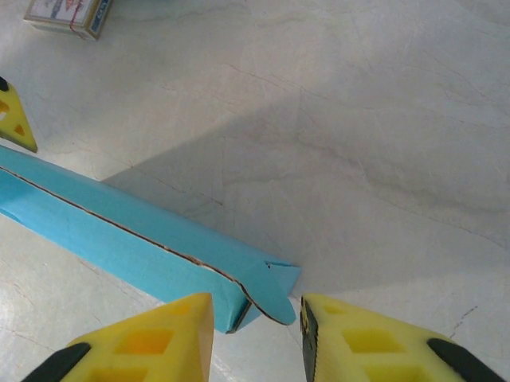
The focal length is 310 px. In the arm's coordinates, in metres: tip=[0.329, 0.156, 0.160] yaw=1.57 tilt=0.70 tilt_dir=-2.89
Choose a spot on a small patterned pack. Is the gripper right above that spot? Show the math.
Small patterned pack: pixel (68, 16)
Going straight down, the gripper lands at: (295, 279)
Error right in the picture ≈ -0.218 m
Error up in the picture ≈ 0.260 m
Picture right, in the arm's axes = (cos(yaw), sin(yaw)) = (cos(1.57), sin(1.57)) = (0.001, 1.000)
Picture up, in the arm's axes = (-sin(yaw), cos(yaw)) = (-1.000, 0.001)
Move = error right × picture right + error up × picture up = -0.218 × (0.001, 1.000) + 0.260 × (-1.000, 0.001) = (-0.260, -0.218) m
Target = tip + move = (0.329, 0.156) + (-0.260, -0.218) = (0.069, -0.062) m
Distance to move = √((-0.260)² + (-0.218)²) = 0.339 m
Lined up (within 0.02 m)? 0.339 ≥ 0.02, so no
